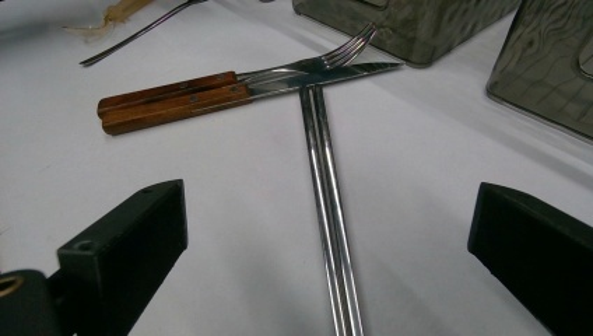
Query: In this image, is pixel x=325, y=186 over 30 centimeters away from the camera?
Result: no
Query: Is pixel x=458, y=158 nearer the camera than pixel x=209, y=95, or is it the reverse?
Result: I'd say pixel x=458, y=158.
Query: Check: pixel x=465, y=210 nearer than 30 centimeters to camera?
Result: yes
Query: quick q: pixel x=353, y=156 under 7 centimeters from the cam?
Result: no
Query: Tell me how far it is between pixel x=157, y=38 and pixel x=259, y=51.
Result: About 11.4 centimeters apart.
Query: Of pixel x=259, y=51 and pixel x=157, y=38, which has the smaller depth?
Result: The nearer one is pixel x=259, y=51.
